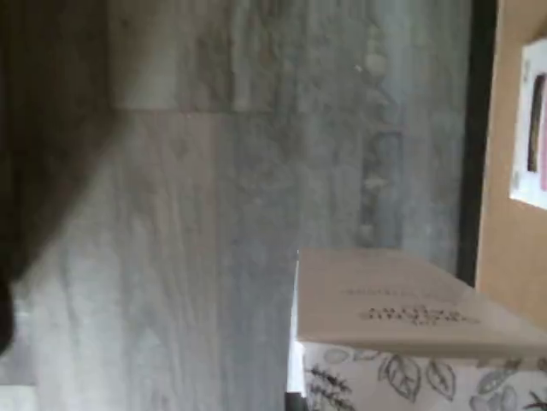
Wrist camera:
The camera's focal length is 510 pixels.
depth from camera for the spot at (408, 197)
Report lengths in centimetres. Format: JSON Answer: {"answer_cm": 50.2}
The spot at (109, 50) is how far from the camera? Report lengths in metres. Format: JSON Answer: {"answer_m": 0.484}
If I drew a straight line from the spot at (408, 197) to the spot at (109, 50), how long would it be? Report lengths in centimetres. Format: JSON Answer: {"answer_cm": 31.6}
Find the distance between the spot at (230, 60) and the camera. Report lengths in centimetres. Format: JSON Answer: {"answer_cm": 48.3}
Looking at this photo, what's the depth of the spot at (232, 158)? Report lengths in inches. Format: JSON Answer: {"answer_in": 19.6}
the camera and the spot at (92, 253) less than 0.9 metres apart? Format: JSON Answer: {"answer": true}
